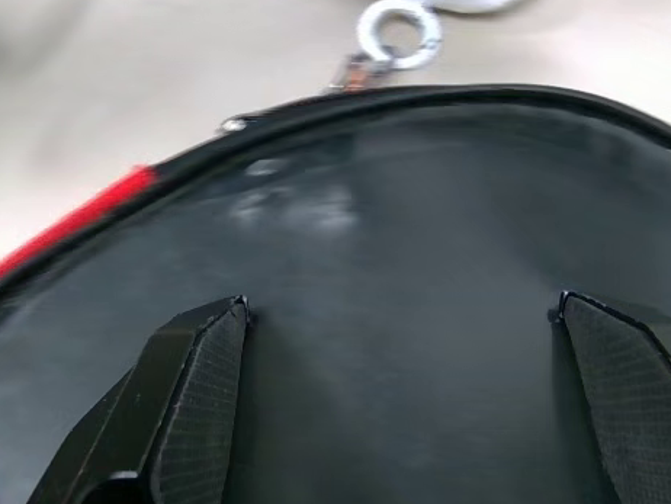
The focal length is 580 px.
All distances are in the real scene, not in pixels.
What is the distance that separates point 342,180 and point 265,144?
0.017 m

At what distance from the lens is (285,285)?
4.19 inches

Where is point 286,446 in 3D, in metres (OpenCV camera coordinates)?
(-0.008, 0.032, 0.093)

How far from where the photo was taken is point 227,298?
0.103 meters

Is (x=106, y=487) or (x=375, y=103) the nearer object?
(x=106, y=487)

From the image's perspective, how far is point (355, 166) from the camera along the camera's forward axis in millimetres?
116

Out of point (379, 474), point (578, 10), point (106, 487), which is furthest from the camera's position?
point (578, 10)

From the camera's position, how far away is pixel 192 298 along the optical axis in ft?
0.337

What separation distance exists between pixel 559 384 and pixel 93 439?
75mm

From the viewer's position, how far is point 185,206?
107 millimetres

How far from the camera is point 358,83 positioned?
0.145 metres

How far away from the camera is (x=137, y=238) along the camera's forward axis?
0.102 metres

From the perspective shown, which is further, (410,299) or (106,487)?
(410,299)

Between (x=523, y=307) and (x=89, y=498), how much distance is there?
0.079 m

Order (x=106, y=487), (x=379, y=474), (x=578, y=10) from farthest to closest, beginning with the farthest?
(x=578, y=10), (x=379, y=474), (x=106, y=487)

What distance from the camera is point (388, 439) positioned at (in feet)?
0.307

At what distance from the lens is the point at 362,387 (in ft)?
0.321

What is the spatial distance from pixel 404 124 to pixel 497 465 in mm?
67

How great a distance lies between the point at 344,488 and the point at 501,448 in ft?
0.087

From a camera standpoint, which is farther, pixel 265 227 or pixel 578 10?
pixel 578 10

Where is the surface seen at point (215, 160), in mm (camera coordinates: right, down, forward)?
(-23, -17, 110)

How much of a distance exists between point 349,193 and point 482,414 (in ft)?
0.159

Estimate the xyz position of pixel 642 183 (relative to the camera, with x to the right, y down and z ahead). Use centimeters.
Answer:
(6.3, -1.4, 11.7)
